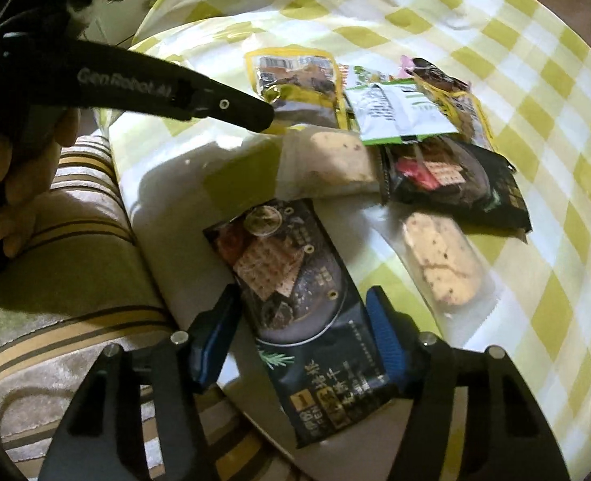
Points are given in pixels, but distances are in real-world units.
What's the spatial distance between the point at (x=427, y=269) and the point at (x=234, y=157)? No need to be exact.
136 millimetres.
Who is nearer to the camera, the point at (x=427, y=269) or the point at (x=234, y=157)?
The point at (x=427, y=269).
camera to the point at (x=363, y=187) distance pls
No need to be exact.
132 millimetres.
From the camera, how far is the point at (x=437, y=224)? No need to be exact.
121 millimetres.
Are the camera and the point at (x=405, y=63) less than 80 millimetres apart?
No.
